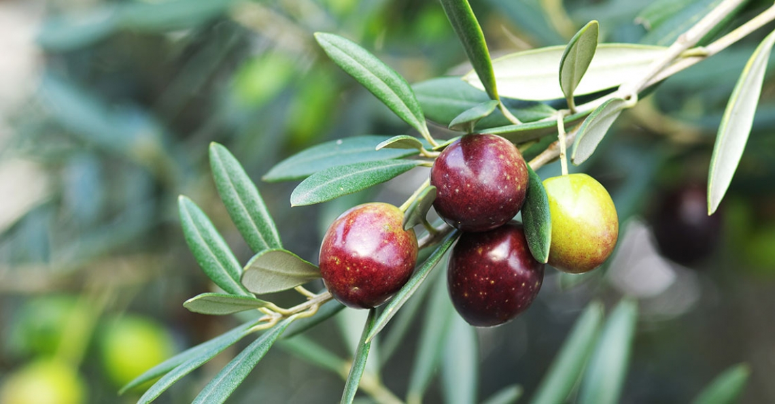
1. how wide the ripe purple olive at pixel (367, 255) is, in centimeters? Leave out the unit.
1.8
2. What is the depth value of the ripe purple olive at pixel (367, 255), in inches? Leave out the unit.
5.6
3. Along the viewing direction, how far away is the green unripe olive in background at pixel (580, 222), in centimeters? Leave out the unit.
14.8
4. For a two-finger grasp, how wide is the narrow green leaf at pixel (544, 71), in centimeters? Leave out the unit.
1.0
